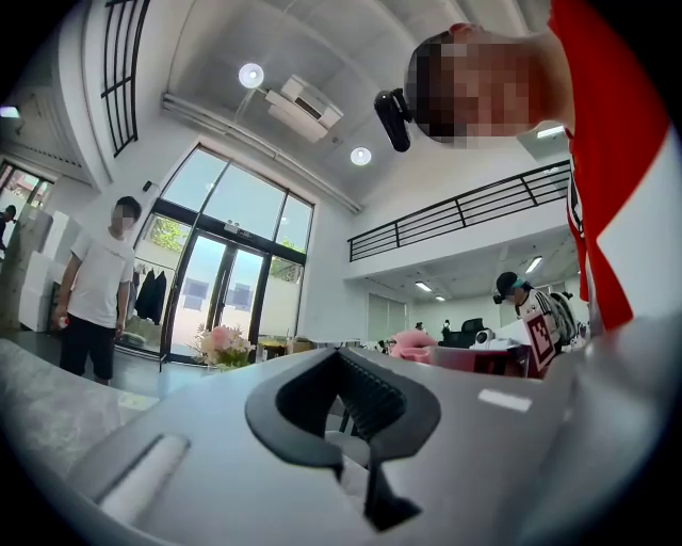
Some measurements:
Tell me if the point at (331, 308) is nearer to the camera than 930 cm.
yes

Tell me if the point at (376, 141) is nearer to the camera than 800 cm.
yes

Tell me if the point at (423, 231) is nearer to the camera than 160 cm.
no

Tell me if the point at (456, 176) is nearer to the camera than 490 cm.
yes

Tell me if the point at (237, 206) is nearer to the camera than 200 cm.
no

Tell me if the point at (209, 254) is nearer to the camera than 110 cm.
no

